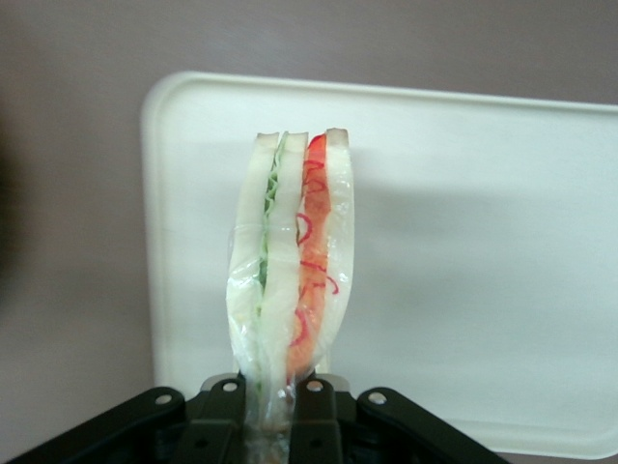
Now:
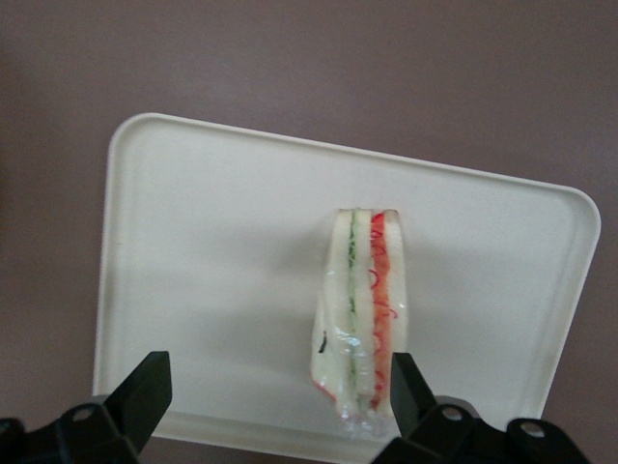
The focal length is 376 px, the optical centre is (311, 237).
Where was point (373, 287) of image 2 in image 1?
moved
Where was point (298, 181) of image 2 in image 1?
[363, 138]
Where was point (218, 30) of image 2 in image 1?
out of view
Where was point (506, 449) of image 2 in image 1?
on the gripper
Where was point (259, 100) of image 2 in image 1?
[311, 44]
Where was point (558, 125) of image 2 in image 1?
out of view
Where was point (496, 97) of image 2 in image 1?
out of view
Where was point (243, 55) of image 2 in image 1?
out of view
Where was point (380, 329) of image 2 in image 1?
moved
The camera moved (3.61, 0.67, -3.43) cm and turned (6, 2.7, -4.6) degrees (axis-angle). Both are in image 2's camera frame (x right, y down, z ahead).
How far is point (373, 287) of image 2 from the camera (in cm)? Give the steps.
Match in image 1: it moved, so can't triangulate
Depth by eye ≈ 26.2 cm
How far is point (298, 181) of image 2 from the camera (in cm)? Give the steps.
Match in image 1: (363, 138)
Lens distortion: small
Corrected for the turn = (363, 138) rotated by (-6, -2.7, 4.6) degrees = (350, 183)
Disparity in x = 350 − 298 = 52 px
Pixels from centre = 350 − 311 = 39 px
Depth = (focal length × move right − pixels from centre × move ahead) / disparity = (376 × 3.61 − 39 × (-3.43)) / 52 = (1357.36 − (-133.77)) / 52 = 1491.13 / 52 = 28.7 cm
